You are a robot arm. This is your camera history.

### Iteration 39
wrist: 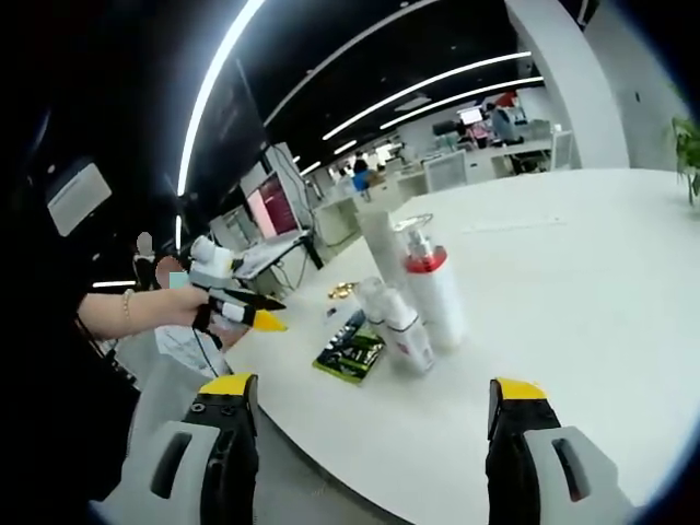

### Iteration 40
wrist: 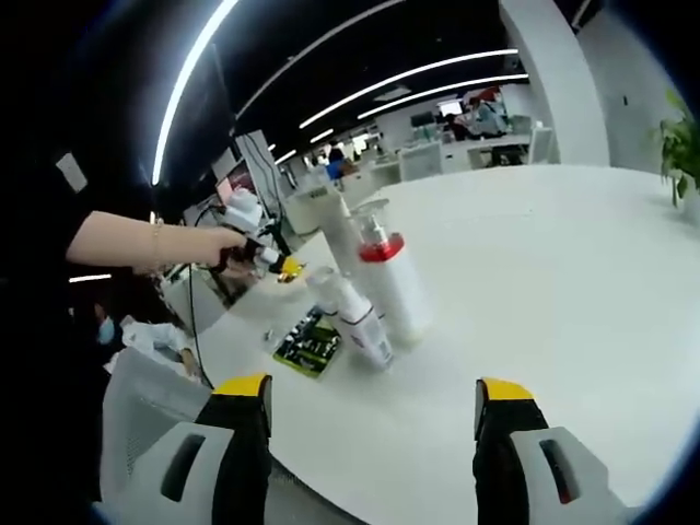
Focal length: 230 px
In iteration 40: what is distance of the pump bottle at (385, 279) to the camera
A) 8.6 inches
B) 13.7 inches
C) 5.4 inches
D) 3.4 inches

A

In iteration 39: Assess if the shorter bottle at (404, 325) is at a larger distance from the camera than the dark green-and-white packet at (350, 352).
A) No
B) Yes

A

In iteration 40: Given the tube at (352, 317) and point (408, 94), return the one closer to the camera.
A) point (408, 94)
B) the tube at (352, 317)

B

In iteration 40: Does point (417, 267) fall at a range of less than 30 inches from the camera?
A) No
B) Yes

B

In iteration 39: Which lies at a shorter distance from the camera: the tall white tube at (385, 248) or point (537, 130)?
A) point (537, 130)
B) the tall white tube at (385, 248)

B

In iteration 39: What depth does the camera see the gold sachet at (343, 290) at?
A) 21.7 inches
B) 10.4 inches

A

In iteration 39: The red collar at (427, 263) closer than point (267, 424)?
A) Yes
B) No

A

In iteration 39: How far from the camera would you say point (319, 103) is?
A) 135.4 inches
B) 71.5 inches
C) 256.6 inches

A

